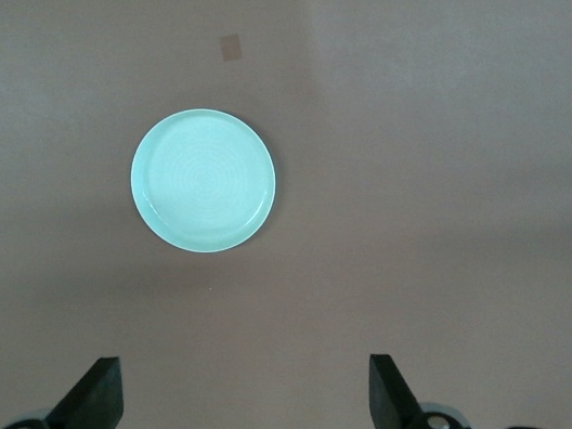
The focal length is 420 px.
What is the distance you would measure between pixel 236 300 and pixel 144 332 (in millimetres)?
140

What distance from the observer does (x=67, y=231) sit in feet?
1.827

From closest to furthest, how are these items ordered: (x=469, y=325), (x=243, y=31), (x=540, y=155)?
(x=243, y=31)
(x=540, y=155)
(x=469, y=325)

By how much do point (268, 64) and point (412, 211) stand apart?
0.876ft

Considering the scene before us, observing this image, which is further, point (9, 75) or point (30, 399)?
point (30, 399)

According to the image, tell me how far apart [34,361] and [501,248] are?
675 mm

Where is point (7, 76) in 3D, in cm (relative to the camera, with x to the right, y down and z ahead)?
(-35.3, -17.5, 51.2)

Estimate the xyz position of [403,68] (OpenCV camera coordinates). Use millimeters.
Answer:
(146, -182, 522)

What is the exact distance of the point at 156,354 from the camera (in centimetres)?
59.8

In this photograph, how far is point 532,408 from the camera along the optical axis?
62.8 cm

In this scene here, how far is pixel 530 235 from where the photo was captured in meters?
0.570

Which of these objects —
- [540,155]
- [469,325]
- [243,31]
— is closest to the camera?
[243,31]

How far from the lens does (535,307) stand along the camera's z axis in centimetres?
59.4

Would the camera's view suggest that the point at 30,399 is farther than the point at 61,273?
Yes

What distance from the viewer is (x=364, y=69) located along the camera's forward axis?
0.521 meters

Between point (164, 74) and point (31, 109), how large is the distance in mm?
178

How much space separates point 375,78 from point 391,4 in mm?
88

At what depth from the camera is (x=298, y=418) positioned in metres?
0.624

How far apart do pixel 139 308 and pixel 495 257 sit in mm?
495

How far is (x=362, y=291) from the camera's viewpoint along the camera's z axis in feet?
1.914

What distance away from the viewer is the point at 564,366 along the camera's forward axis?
0.615 metres

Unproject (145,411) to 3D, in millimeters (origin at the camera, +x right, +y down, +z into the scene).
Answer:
(-207, 291, 617)

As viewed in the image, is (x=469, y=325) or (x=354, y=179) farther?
(x=469, y=325)
